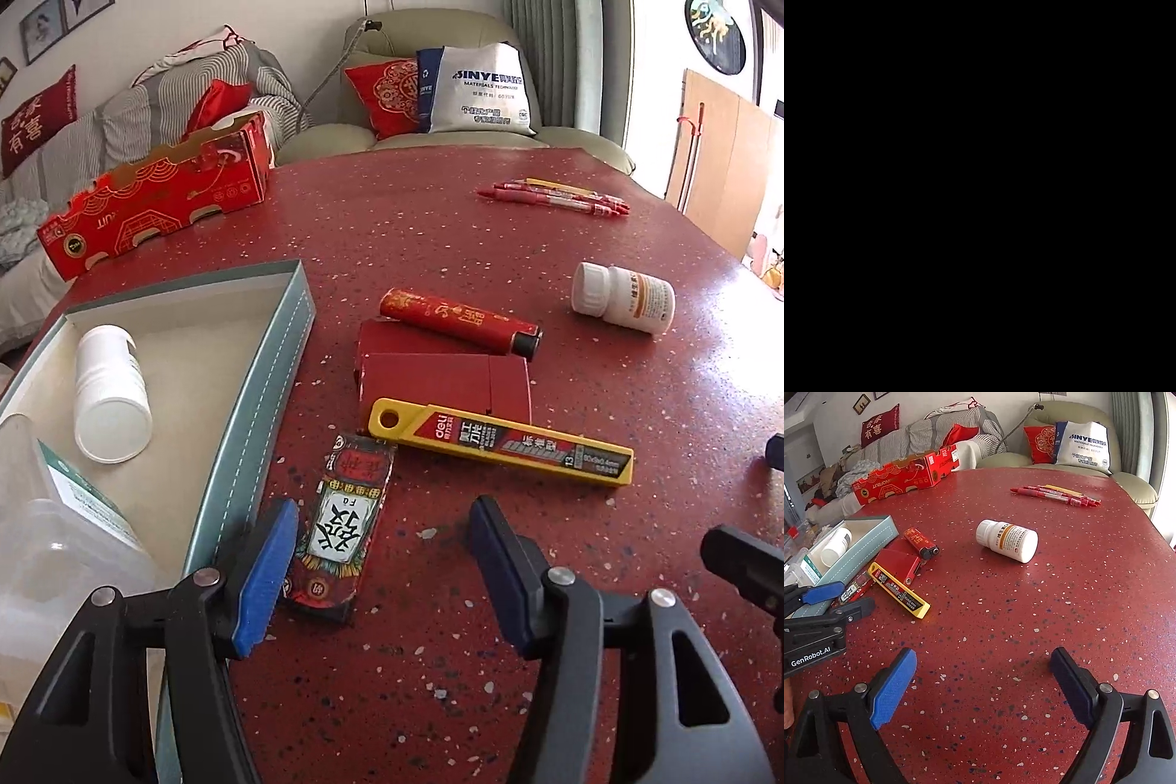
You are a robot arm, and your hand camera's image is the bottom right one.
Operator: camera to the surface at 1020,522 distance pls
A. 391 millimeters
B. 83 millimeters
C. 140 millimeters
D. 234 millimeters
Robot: D
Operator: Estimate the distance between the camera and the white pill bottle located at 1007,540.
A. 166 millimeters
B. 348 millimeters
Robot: A
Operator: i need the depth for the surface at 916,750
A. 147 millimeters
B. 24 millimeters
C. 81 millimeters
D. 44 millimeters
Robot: C
